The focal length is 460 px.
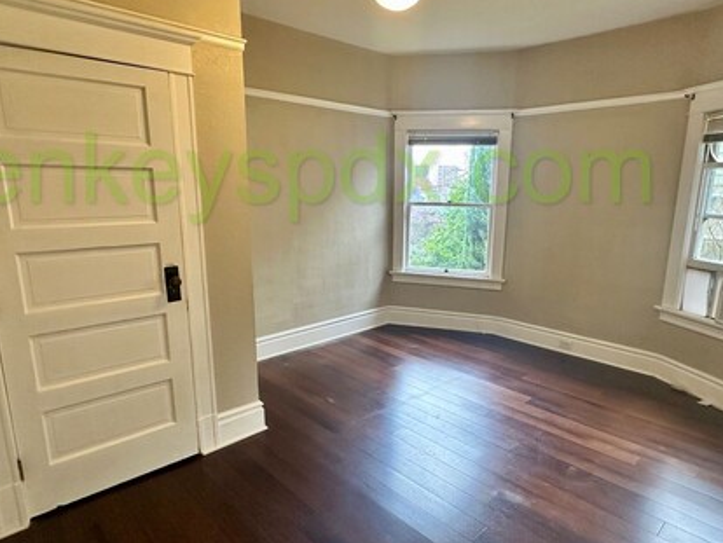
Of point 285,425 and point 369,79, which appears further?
point 369,79

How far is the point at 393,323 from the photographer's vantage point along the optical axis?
4.93 metres

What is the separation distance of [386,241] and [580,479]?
2987 millimetres

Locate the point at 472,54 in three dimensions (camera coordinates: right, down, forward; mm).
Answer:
(1031, -1988, 4310)

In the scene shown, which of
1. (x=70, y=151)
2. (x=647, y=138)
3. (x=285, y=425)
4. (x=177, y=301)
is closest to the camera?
(x=70, y=151)

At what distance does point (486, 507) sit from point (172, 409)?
1.62 metres

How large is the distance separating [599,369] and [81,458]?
11.9ft

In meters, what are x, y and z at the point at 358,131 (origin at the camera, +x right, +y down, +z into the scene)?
(-0.02, -1.29, 4.34)

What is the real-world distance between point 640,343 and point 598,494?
6.26ft

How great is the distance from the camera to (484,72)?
4.31 meters

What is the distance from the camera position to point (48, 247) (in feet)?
6.33

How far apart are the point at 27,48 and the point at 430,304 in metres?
3.80

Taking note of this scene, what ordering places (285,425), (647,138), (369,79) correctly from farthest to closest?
(369,79), (647,138), (285,425)

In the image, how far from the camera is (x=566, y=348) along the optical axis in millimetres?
4091

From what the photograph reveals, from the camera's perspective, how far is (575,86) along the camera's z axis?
153 inches

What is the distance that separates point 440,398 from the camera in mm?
3171

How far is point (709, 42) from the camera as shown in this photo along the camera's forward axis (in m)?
3.12

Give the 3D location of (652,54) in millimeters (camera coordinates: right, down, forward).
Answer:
(2162, -1597, 3428)

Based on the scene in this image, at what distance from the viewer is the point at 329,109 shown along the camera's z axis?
4.08m

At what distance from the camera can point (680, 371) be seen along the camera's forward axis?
3.34 metres

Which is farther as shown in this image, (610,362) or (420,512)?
(610,362)

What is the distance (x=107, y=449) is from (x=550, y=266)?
12.0 ft
